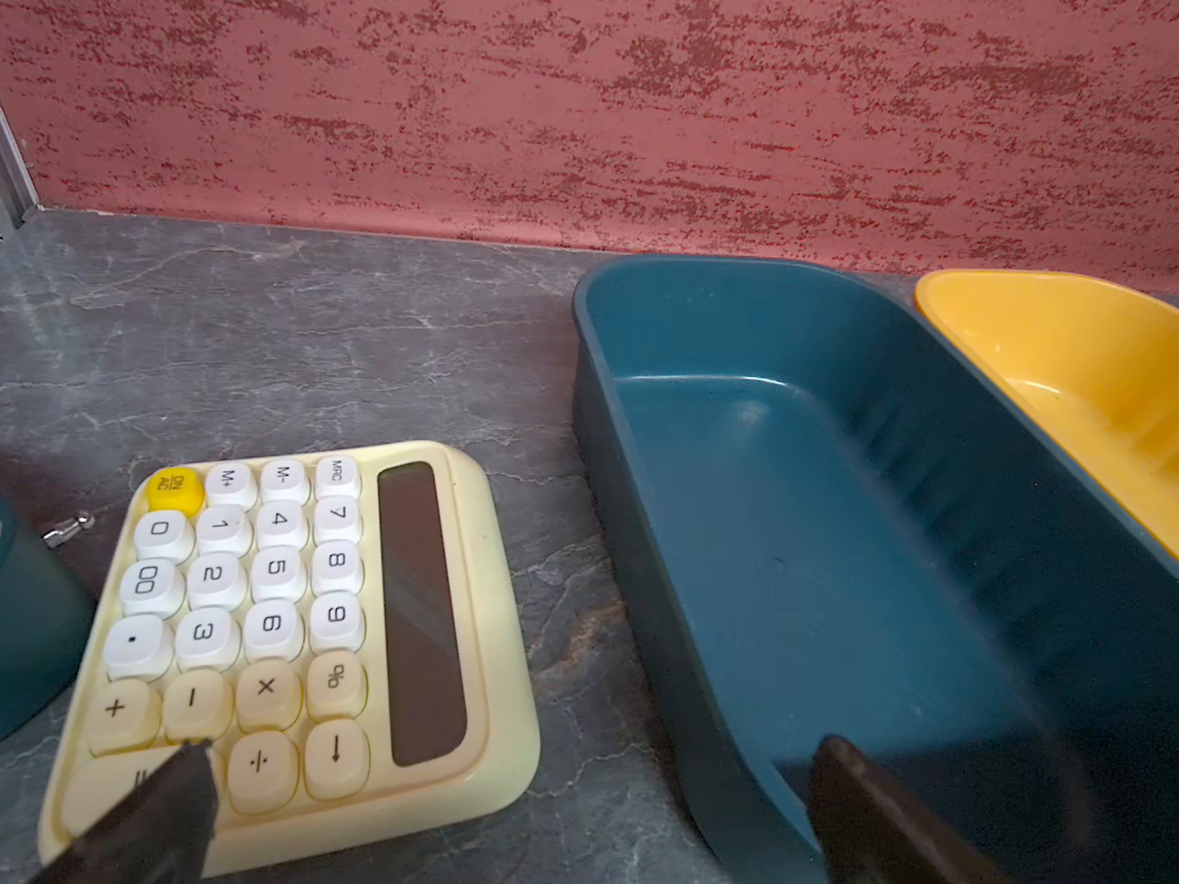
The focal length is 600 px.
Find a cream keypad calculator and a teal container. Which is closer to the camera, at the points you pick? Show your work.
Cream keypad calculator: pixel (306, 629), depth ~ 18.3 cm
Teal container: pixel (890, 580), depth ~ 24.3 cm
Comparison: 18.3 < 24.3
Closer: cream keypad calculator
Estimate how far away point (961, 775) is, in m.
0.193
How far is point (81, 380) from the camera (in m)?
0.278
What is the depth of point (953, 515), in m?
0.246
